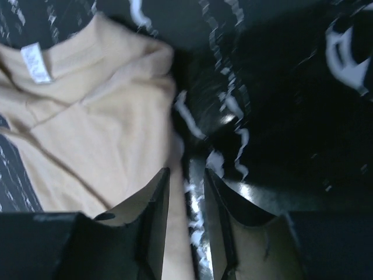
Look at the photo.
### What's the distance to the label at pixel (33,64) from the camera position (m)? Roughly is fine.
0.20

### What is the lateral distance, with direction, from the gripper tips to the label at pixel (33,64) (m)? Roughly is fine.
left: 0.13

